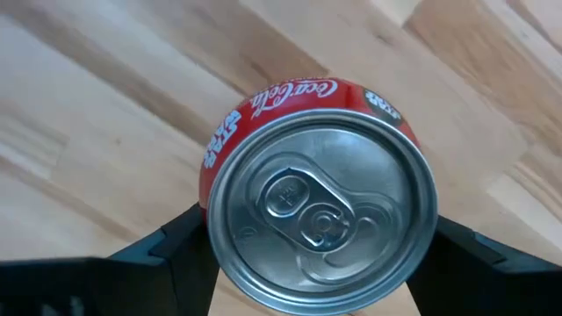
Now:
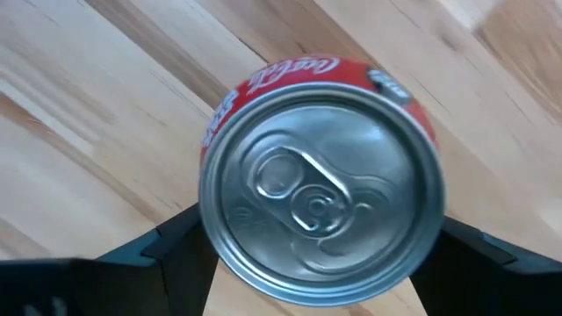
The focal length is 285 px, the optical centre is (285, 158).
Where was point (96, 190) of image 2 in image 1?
[61, 213]
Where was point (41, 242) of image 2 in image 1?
hidden
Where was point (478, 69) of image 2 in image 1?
[414, 61]
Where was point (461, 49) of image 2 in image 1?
[396, 44]
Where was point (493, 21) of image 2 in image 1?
[421, 15]
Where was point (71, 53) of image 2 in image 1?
[15, 80]
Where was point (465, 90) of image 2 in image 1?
[405, 82]
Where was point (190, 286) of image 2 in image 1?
on the gripper
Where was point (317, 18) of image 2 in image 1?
[256, 26]
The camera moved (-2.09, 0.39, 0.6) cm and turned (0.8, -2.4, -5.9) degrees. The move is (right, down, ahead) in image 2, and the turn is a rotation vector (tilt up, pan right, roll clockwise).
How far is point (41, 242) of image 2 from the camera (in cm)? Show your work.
In image 1: hidden, so can't triangulate
Depth: about 22.8 cm
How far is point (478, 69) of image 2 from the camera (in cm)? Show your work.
In image 1: (414, 61)
Lens distortion: small
Corrected for the turn = (414, 61) rotated by (-0.8, 2.4, 5.9) degrees = (437, 78)
Shift in x = 437 - 478 = -41 px
Pixels from centre = 437 - 285 = 152 px
Depth = (focal length * move right - pixels from centre * move ahead) / shift = (285 * (-2.09) - 152 * 0.6) / (-41) = (-595.65 - 91.2) / (-41) = -686.85 / (-41) = 16.8 cm
